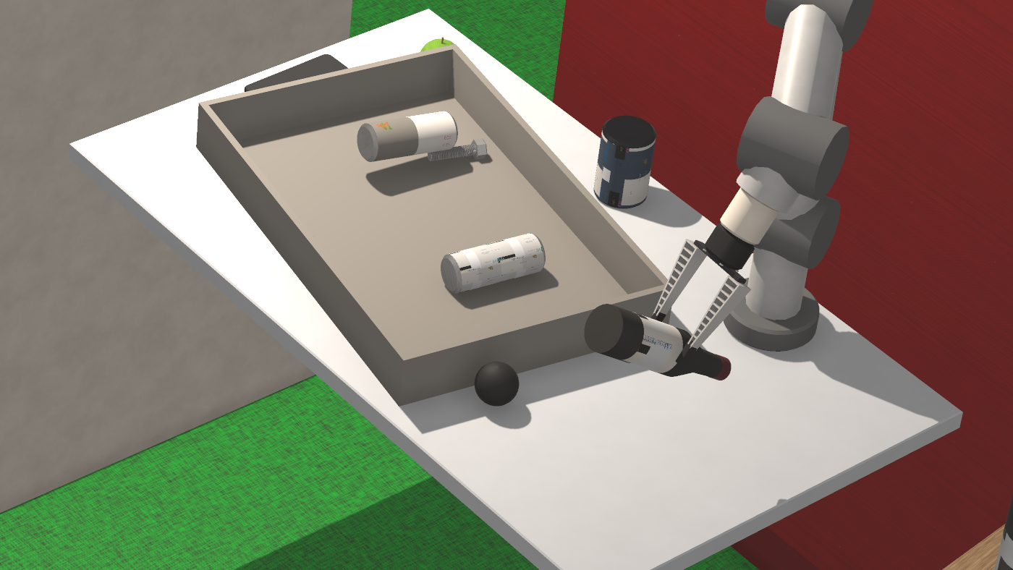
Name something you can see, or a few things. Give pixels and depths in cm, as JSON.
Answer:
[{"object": "can", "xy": [493, 262], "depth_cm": 470.3}, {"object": "bolt", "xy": [462, 151], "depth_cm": 494.4}]

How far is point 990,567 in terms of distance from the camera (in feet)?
14.575

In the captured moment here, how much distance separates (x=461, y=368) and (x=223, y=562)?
1061mm

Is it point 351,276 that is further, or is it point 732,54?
point 732,54

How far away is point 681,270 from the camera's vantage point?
14.326 ft

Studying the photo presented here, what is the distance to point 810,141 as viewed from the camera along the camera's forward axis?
4.239 meters

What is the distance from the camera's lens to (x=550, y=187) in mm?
4878

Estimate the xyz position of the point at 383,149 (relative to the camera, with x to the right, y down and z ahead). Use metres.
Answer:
(-0.167, -0.184, 4.850)

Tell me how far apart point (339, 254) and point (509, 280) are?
0.229 m

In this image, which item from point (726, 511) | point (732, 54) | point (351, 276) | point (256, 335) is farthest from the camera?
point (256, 335)

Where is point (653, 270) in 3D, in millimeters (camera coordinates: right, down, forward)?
(192, -18, 4679)

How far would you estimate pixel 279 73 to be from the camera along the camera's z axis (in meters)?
5.069

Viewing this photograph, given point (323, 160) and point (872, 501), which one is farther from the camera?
point (872, 501)

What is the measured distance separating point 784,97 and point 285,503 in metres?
1.583

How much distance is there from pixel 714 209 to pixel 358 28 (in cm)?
148.0

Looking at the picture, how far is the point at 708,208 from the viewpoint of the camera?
538.0 cm

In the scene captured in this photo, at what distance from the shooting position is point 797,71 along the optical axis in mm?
4304

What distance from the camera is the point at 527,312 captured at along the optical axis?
4.700 meters
